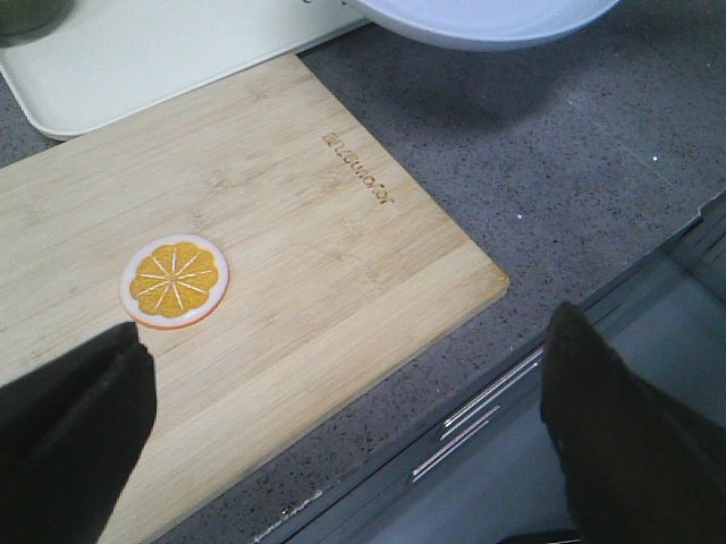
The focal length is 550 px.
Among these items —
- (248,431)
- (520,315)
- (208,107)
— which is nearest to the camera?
(248,431)

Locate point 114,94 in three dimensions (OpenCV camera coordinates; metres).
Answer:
(-0.178, -0.109, 0.400)

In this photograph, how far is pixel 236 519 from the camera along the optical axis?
0.850 feet

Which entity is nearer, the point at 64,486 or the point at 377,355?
the point at 64,486

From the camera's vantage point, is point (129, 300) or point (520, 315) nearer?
point (129, 300)

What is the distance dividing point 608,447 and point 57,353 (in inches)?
10.87

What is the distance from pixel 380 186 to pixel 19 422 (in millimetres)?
294

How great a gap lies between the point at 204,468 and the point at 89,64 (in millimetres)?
315

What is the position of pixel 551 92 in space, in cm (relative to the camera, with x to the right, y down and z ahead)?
(14.4, -11.9, 43.0)

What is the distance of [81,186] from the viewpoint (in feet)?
1.111

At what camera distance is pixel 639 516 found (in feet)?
0.253

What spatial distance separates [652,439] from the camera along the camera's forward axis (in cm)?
7.6

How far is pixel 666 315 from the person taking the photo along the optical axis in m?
1.191

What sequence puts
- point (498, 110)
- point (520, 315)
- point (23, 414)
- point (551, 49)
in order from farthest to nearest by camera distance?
point (551, 49) > point (498, 110) > point (520, 315) > point (23, 414)

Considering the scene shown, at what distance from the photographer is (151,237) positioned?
322 millimetres

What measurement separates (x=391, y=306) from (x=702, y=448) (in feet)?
0.787

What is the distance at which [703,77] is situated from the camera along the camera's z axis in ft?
1.470

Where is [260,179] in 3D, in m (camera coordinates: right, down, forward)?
(-0.065, -0.042, 0.350)

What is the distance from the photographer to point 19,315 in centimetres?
29.2

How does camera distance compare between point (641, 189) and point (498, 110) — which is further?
point (498, 110)

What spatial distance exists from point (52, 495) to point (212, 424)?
0.204 m

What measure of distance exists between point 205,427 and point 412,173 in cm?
20.7

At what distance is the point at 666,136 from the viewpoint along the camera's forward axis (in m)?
0.410
